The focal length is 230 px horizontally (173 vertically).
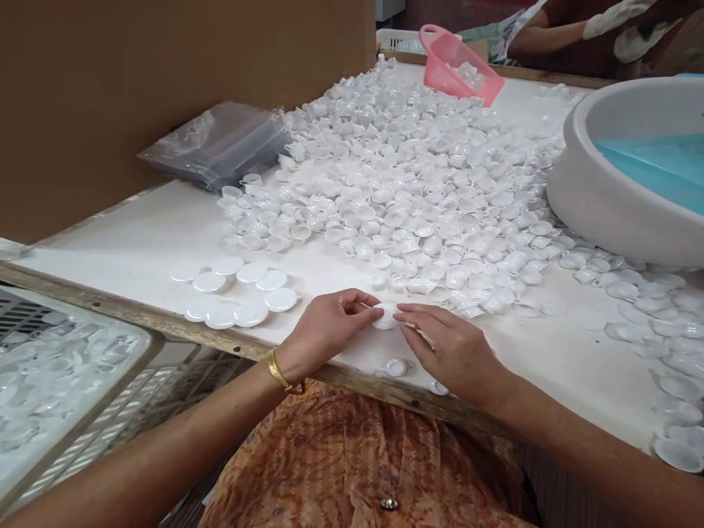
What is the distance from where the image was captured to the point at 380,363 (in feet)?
0.901

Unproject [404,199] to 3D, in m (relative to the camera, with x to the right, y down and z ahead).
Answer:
(0.089, -0.144, 0.378)

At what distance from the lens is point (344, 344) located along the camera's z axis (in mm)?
219

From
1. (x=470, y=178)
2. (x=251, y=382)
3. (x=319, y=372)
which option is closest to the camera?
(x=251, y=382)

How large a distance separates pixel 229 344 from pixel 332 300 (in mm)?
139

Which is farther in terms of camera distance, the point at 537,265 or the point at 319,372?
the point at 537,265

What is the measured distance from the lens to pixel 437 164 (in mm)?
409

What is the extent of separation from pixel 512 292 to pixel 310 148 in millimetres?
512

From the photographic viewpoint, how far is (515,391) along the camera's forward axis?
188mm

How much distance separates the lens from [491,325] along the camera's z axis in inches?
11.53

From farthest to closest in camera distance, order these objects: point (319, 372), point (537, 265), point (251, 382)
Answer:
point (537, 265) > point (319, 372) > point (251, 382)

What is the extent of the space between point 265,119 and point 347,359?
0.502 m

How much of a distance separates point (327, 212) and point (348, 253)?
10.0cm

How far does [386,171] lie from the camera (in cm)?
43.3

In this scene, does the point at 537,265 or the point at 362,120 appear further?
the point at 362,120

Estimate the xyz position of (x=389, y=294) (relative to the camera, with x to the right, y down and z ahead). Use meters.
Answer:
(0.054, 0.058, 0.323)

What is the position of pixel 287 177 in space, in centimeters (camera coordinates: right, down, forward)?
(-11.8, -21.6, 44.8)

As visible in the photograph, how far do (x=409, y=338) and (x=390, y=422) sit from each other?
15.1cm

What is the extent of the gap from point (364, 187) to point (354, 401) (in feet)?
1.363

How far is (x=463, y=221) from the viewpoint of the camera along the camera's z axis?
352mm

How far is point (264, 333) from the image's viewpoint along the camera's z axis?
309mm

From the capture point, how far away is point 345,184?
1.320 ft

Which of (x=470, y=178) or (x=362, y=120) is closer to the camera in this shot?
(x=470, y=178)
